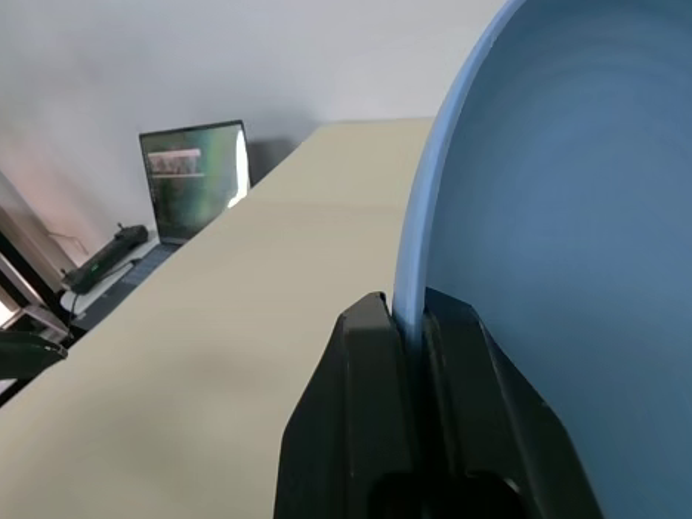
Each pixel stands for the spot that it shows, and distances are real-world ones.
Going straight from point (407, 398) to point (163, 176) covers 41.0 in.
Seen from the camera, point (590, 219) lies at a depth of 5.5 in.
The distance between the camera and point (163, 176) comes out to 41.0 in.
